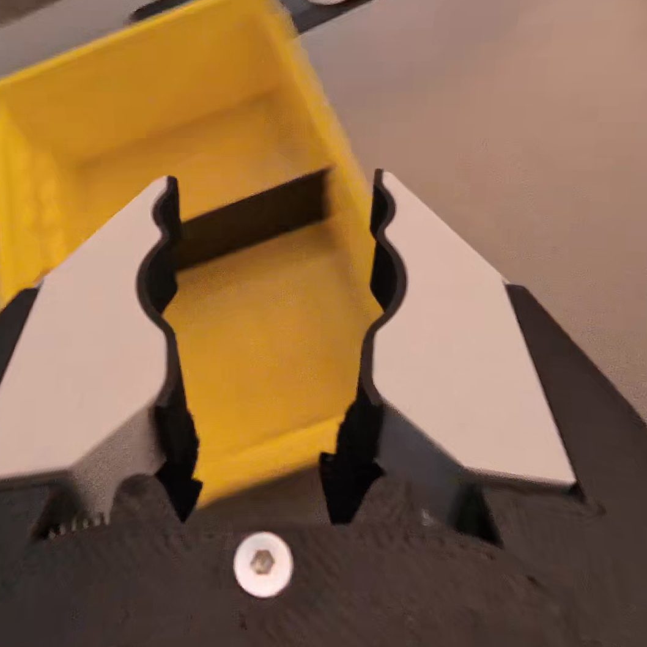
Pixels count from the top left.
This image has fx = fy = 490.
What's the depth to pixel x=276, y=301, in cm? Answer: Around 35.5 cm.
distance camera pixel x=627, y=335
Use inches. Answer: Close to 13.1 in.
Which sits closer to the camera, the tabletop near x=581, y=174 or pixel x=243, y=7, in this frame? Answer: Pixel x=243, y=7 is nearer.
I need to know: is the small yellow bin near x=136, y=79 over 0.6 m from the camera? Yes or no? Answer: no
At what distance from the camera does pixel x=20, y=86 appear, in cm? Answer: Approximately 29.9 cm.
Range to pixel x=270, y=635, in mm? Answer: It's 52 mm away.
